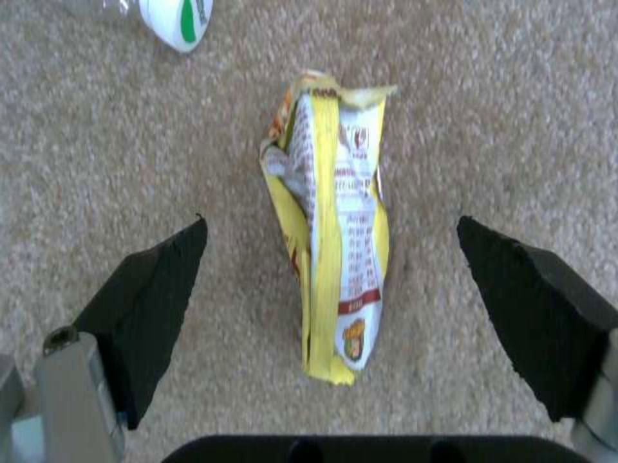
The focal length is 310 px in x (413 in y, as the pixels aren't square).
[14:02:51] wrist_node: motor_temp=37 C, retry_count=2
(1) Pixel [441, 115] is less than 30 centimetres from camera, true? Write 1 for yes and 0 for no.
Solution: 1
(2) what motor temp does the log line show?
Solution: 37 c
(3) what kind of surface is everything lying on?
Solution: it's a beige-brown speckled carpet.
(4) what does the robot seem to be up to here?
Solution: it looks like the gripper is lining up to pick something up.
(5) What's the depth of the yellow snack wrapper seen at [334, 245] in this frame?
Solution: Approximately 12.5 centimetres.
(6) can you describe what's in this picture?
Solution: a crinkled yellow and white snack wrapper lies between two black gripper fingers, with part of a bottle with a white cap at the top left.
